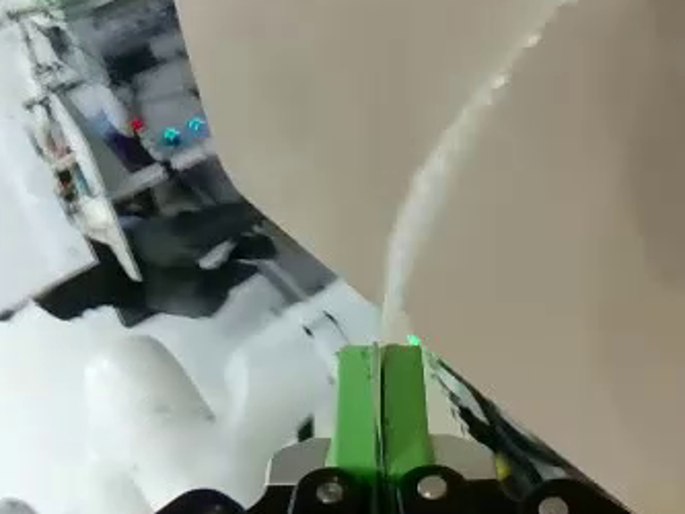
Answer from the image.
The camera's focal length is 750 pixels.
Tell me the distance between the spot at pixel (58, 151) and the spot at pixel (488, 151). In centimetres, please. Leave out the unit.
215.9
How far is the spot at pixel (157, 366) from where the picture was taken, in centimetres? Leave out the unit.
77.9
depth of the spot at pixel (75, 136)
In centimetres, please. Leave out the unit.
223.0
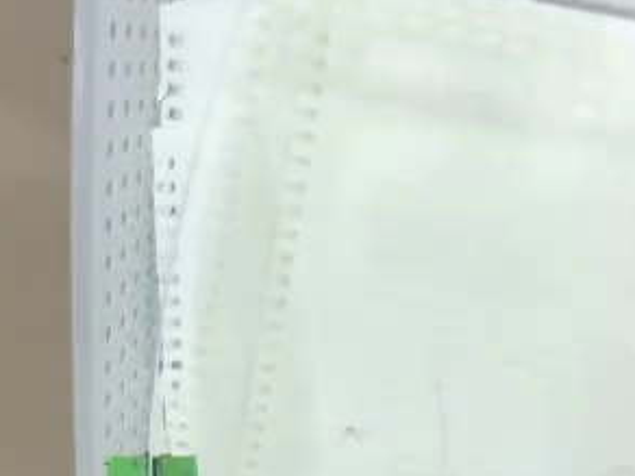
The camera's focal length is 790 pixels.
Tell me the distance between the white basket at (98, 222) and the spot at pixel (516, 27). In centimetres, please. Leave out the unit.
15.3
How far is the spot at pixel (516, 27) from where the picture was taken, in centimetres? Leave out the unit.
26.2
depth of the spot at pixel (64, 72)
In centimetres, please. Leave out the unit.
29.2
